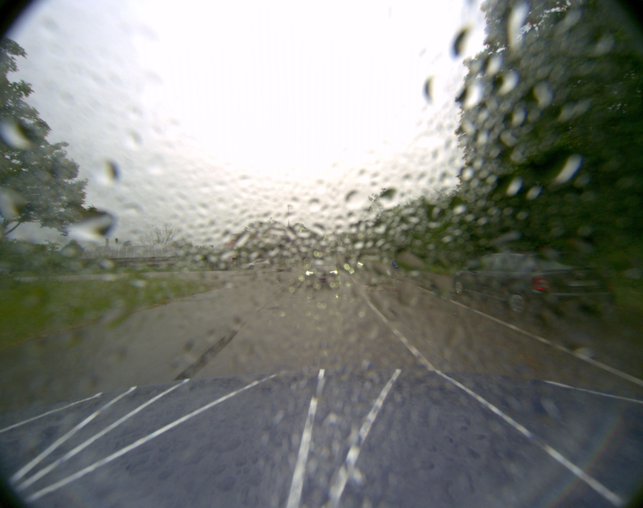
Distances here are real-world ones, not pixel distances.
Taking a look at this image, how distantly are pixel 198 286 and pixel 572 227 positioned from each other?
57.7 ft

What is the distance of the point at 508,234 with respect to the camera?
41.9 ft

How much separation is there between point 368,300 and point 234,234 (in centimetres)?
4642

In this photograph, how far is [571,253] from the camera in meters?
10.7

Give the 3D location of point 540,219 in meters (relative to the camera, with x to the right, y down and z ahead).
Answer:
(10.52, -1.77, 10.90)

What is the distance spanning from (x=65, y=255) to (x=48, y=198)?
2445 centimetres

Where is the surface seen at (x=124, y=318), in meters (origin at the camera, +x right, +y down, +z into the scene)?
(-5.27, 1.64, 5.98)

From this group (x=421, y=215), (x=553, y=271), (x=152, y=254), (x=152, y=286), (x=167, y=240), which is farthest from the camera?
(x=167, y=240)

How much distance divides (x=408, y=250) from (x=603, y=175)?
1792 cm

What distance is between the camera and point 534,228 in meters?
11.6

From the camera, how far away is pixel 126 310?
256 inches

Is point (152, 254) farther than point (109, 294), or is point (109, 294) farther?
point (152, 254)

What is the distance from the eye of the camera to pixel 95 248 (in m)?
31.1

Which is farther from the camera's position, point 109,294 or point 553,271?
point 109,294

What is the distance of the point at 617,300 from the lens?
363cm

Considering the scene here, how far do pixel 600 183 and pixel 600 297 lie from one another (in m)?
8.93

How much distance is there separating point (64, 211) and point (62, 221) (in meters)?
0.50

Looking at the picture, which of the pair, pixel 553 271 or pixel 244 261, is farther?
pixel 244 261

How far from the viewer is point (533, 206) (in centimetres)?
1220

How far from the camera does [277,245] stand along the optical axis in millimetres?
41441

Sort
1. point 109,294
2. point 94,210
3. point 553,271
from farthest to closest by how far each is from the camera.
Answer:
point 94,210, point 109,294, point 553,271

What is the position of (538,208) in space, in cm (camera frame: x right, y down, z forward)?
(1029, -229, 1078)

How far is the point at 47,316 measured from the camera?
18.2 feet
